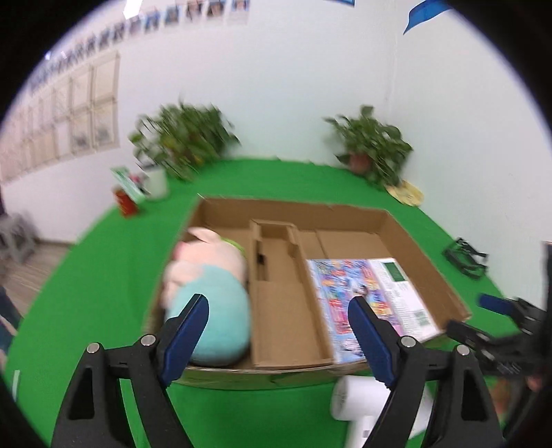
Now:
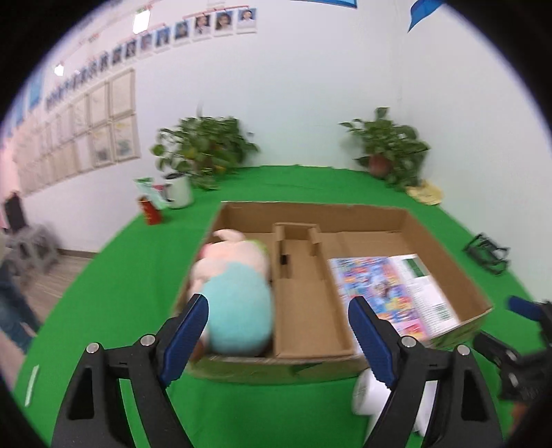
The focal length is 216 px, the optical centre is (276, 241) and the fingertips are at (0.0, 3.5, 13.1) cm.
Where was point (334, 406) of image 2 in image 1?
[313, 410]
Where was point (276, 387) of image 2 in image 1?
[255, 392]
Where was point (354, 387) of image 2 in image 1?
[332, 394]
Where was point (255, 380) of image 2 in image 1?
[235, 387]
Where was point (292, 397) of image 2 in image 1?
[272, 402]
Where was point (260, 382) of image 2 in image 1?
[240, 388]
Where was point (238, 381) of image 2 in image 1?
[217, 387]
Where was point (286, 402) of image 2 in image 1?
[266, 407]
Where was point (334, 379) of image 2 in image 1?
[313, 384]
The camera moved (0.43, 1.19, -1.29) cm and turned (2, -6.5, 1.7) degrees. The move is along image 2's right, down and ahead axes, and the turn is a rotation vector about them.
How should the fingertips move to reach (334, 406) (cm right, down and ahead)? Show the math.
Same point in image 1: (313, 410)
Lens distortion: too large to triangulate
Depth ≈ 19.9 cm
Right of the camera ≈ 7.0 cm
Down from the camera ≈ 20.0 cm
Offset = (right, down, depth) - fingertips = (7.0, 20.0, 19.9) - (0.0, 3.5, 13.1) = (7.0, 16.5, 6.8) cm
Between the fingers? no
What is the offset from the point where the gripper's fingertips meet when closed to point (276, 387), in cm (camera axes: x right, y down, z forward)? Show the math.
Same point in image 1: (255, 392)
Lens distortion: too large to triangulate
Depth ≈ 22.8 cm
Right of the camera ≈ -0.1 cm
Down from the camera ≈ 18.4 cm
Offset = (right, down, depth) - fingertips = (-0.1, 18.4, 22.8) - (0.0, 3.5, 13.1) = (-0.1, 14.9, 9.7) cm
Between the fingers? no
